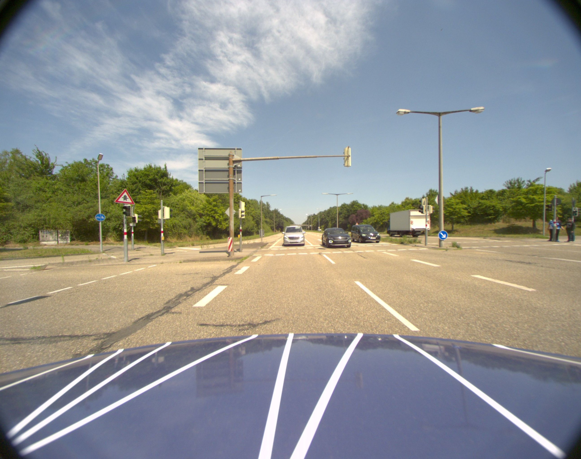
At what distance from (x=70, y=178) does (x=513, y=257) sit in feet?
139

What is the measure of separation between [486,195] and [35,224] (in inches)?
2529

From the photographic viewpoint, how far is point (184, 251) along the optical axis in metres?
16.8

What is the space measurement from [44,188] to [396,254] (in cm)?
3766

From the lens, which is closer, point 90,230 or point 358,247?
point 358,247

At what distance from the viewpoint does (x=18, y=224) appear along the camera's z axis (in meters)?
20.0

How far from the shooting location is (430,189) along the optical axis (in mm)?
51478

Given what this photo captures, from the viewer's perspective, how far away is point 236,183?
12.3 meters

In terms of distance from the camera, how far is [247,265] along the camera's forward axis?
31.6 feet

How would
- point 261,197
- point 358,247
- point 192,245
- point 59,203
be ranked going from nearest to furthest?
point 358,247 < point 192,245 < point 59,203 < point 261,197

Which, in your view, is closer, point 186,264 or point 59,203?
point 186,264

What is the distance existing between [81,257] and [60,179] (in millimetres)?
22949

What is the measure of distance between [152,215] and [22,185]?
608 inches

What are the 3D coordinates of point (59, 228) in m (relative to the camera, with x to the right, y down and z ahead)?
(-23.13, -0.30, 20.28)

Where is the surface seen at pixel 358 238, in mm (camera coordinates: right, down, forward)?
(6576, 657, 19895)

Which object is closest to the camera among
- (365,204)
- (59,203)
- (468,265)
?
(468,265)

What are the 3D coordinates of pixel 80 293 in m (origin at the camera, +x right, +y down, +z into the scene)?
(-5.98, 1.74, 5.77)

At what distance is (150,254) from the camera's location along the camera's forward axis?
1504cm

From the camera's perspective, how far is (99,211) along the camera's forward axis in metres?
21.9

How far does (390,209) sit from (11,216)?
2534 inches

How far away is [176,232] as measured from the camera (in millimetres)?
28243

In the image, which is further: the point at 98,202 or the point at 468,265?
the point at 98,202

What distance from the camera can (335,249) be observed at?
15543mm
